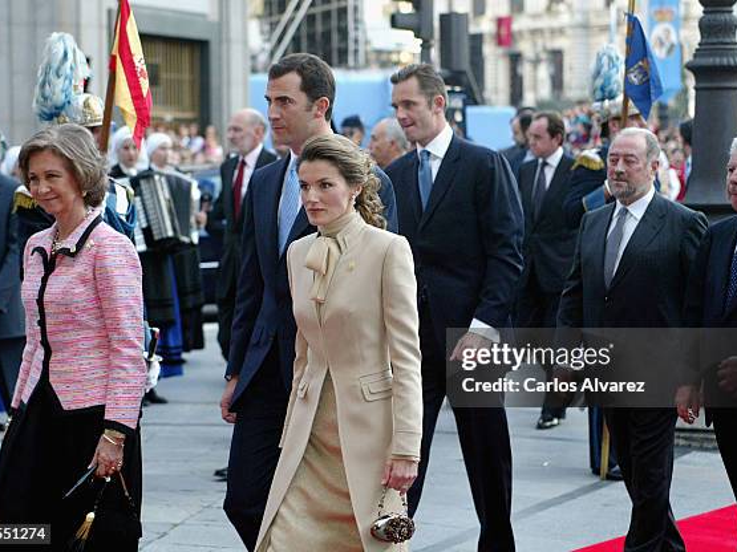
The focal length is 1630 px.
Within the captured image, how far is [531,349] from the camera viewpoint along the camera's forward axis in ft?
38.3

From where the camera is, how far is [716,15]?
1016 cm

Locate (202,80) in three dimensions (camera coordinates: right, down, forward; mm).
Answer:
(-2537, -2994, 24851)

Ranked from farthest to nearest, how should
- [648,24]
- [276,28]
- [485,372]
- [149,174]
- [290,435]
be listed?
1. [276,28]
2. [648,24]
3. [149,174]
4. [485,372]
5. [290,435]

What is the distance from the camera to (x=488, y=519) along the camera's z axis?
6.78 meters

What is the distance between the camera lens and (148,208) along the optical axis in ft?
38.4

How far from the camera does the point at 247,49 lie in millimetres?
25146

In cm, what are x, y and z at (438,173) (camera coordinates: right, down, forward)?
(30, -44, 693)

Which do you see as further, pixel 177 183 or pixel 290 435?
pixel 177 183

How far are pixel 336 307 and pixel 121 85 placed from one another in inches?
133

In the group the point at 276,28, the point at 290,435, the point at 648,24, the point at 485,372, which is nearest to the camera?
the point at 290,435

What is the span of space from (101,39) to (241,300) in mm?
15174

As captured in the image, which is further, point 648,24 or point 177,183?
point 648,24

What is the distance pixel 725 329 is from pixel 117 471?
2448 mm

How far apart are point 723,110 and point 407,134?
3.76 meters

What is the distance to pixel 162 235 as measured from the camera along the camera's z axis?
11746 millimetres

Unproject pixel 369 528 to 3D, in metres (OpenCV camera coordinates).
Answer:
(0.00, 0.77, 4.95)

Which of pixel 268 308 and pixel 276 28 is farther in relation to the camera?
pixel 276 28

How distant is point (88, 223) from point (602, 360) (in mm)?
2535

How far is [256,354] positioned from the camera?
6.02 m

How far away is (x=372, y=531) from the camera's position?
4945mm

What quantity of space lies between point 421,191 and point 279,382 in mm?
1409

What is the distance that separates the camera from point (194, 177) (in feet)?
58.9
